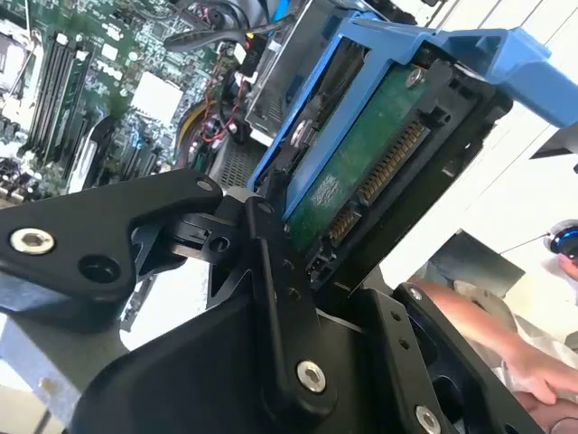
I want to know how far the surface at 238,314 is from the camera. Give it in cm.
7.9 centimeters
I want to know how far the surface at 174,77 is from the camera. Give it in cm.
38.8 centimeters
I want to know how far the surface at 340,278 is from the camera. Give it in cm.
10.9 centimeters
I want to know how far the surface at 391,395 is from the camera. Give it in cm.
7.4 centimeters
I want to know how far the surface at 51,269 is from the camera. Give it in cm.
6.2 centimeters
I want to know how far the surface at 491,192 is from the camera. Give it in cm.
49.7 centimeters
